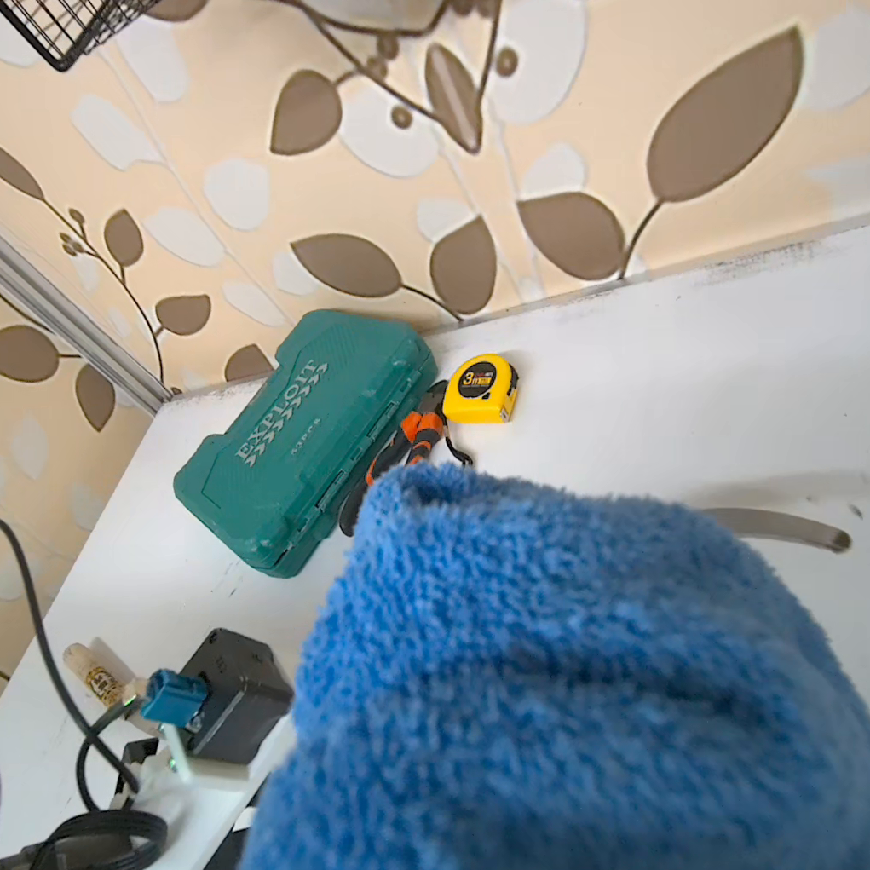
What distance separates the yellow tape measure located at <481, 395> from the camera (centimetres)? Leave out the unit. 46.6
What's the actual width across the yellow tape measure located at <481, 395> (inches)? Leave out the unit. 2.3
